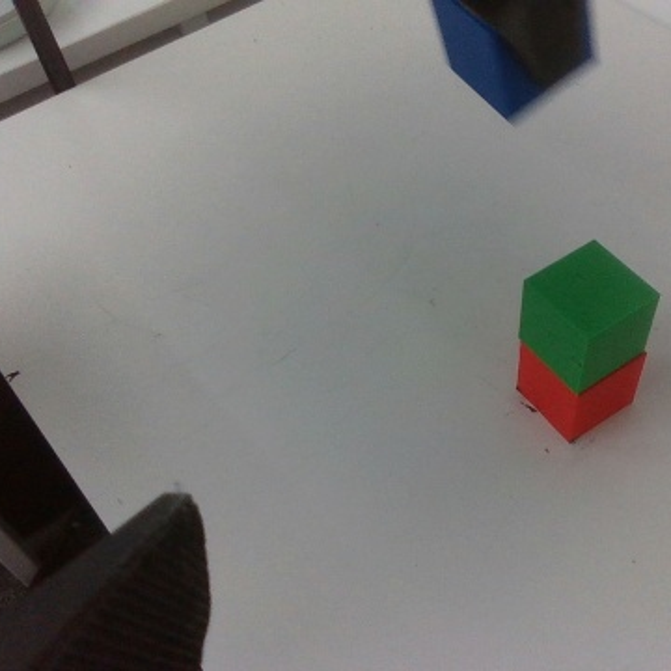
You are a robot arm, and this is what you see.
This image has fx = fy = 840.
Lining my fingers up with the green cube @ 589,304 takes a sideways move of 7.8 centimetres to the right.
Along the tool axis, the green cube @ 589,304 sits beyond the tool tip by 30.2 centimetres.
